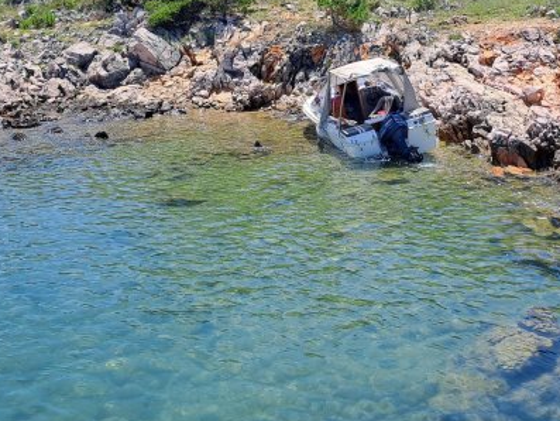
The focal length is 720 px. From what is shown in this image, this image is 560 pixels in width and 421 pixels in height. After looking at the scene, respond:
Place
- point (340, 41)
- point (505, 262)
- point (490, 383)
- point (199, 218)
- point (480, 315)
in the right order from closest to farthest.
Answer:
1. point (490, 383)
2. point (480, 315)
3. point (505, 262)
4. point (199, 218)
5. point (340, 41)

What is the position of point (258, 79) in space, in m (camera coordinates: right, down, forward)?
(-1.12, -7.08, 38.98)

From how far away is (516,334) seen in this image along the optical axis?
12922 millimetres

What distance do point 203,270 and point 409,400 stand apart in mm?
6842

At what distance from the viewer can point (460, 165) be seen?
25.0 meters

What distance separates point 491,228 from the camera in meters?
18.6

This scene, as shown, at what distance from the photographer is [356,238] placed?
1857cm

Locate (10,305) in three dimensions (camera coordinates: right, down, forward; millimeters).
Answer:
(-5318, 1868, 14890)

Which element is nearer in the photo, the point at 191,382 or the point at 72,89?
the point at 191,382

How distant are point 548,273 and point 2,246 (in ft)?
42.6

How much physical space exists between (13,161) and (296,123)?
12698 mm

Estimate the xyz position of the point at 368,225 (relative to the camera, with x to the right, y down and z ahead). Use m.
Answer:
(2.42, 0.39, 19.49)

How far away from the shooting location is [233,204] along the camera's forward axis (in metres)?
21.5

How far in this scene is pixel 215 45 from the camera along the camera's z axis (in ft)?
142

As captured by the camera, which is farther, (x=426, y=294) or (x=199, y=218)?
(x=199, y=218)

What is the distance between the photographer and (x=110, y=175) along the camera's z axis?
81.7 feet

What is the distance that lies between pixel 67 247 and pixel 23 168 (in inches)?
354

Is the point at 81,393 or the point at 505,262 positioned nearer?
the point at 81,393

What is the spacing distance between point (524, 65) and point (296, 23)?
50.1 ft

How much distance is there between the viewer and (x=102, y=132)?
3157 cm

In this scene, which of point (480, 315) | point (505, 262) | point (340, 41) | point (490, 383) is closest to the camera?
point (490, 383)

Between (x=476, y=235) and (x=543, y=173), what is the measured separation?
6607mm

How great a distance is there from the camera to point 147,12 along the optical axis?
156 feet
